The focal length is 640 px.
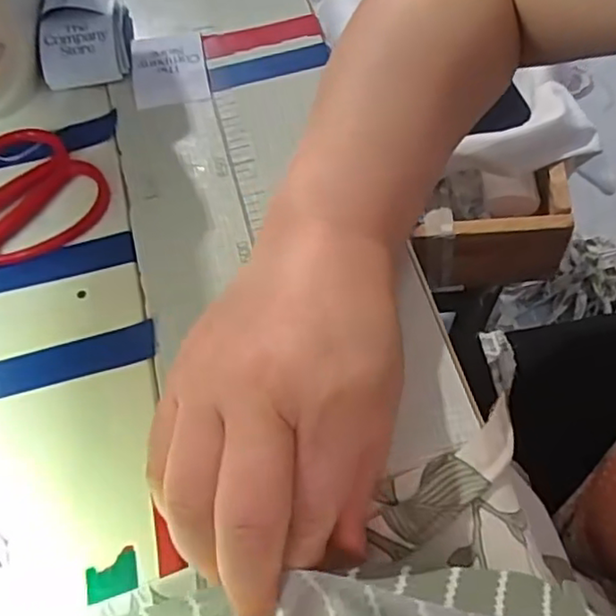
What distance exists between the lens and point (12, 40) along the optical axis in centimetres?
31.3

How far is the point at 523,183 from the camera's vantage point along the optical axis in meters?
0.566

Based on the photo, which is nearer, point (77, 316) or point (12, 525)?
point (12, 525)

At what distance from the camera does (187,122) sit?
32.4cm

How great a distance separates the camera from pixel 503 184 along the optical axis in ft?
1.859

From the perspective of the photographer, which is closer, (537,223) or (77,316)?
(77,316)

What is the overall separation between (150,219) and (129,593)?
6.18 inches

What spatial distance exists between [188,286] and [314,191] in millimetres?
75

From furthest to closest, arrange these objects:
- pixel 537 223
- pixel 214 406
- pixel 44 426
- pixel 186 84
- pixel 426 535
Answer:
pixel 537 223, pixel 186 84, pixel 44 426, pixel 426 535, pixel 214 406

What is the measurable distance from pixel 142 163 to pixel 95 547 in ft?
0.568

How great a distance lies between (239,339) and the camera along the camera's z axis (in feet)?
0.658

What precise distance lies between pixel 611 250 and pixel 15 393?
104.5 cm

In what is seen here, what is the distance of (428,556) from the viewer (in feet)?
0.742

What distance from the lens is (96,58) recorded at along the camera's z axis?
33.5 cm

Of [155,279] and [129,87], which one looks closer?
[155,279]

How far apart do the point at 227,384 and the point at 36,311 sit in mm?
131

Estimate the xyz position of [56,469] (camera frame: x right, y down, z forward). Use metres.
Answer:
(-0.093, 0.060, 0.249)

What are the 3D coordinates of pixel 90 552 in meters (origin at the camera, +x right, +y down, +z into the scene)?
(-0.077, 0.087, 0.237)

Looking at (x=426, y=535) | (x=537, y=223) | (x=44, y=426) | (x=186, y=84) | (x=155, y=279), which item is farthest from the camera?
(x=537, y=223)

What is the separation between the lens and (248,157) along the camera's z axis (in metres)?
0.313

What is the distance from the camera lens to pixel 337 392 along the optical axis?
18.7 centimetres

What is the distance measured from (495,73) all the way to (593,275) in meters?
0.824

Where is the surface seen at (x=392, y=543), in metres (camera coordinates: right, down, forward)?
(0.031, 0.083, 0.227)
